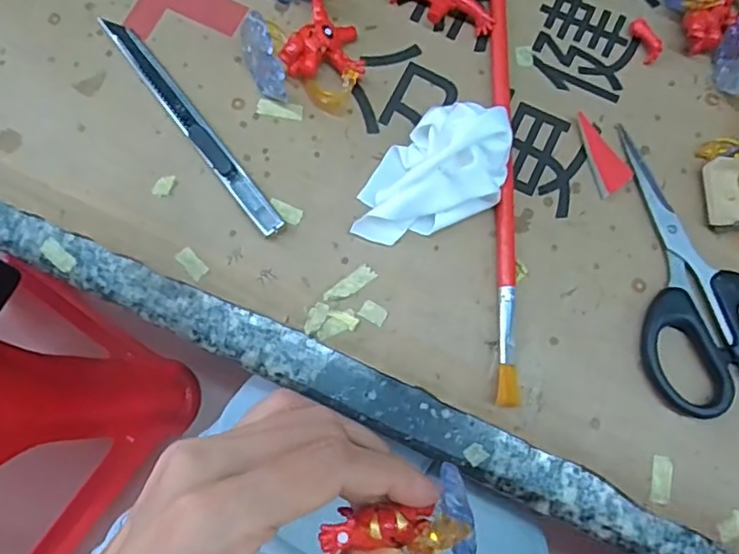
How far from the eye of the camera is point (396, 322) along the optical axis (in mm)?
262

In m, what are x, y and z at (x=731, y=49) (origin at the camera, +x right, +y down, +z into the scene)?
(0.166, -0.105, 0.279)

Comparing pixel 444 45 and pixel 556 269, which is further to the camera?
pixel 444 45

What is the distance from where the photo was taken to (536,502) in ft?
0.836

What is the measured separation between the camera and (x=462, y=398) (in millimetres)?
254

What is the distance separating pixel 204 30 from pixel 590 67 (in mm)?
186

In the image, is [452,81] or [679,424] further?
[452,81]

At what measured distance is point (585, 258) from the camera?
26.9cm

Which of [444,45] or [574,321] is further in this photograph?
[444,45]

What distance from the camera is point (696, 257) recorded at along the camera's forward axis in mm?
263

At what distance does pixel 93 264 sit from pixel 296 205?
0.095 m

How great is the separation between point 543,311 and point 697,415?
2.86 inches

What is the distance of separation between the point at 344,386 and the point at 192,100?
148 millimetres

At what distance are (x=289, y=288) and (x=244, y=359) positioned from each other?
37 millimetres

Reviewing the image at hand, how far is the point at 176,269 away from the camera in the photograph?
0.267 m

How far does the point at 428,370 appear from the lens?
0.257m

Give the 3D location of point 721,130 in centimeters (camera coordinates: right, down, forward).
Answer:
(16.4, -6.8, 28.3)

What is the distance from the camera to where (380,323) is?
263mm

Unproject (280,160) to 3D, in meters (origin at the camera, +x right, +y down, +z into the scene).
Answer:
(-0.040, -0.053, 0.278)

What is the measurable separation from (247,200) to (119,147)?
0.212 ft

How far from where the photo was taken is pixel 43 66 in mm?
286
